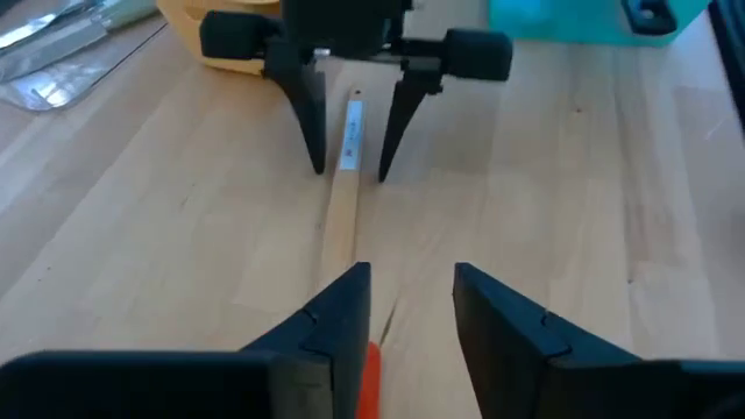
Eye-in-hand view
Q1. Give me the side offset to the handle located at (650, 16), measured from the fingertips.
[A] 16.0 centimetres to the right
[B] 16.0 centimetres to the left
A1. [A] 16.0 centimetres to the right

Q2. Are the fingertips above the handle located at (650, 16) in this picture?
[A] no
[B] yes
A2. [A] no

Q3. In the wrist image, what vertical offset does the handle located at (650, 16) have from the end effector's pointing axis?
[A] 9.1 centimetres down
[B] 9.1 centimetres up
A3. [B] 9.1 centimetres up

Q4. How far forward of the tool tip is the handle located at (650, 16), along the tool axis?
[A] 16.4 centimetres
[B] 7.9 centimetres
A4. [A] 16.4 centimetres

